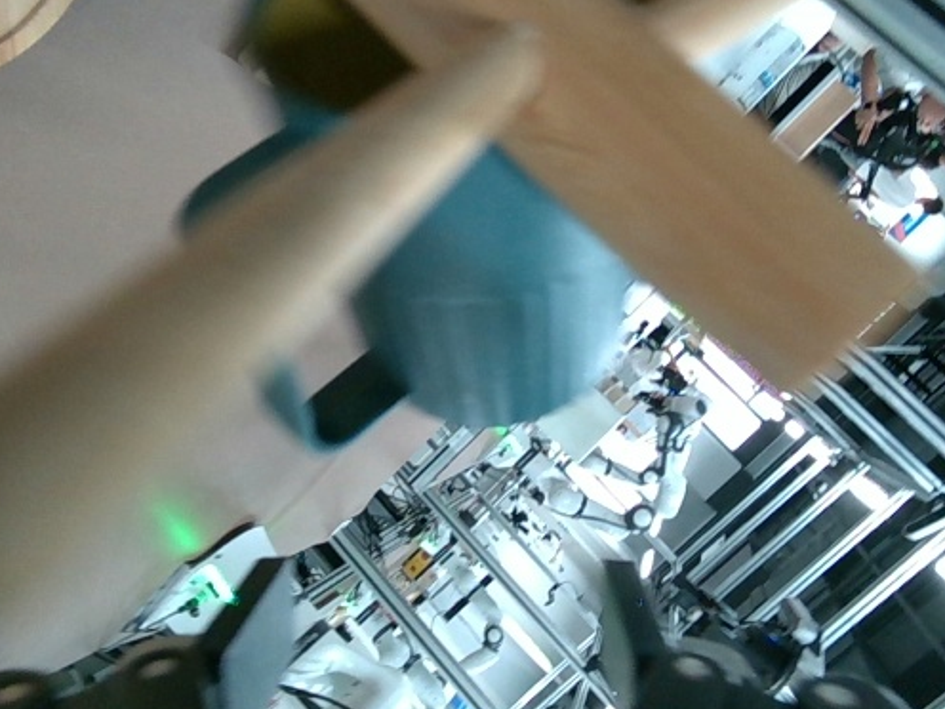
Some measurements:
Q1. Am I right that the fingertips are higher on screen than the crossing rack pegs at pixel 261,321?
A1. No

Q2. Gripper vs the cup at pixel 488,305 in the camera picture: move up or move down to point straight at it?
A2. Up

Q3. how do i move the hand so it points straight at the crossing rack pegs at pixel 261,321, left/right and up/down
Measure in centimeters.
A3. Left: 1.6 cm and up: 7.1 cm

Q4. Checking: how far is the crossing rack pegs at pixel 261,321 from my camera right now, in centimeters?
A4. 8.4 cm

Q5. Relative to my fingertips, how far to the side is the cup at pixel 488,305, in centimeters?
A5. Right: 0.9 cm

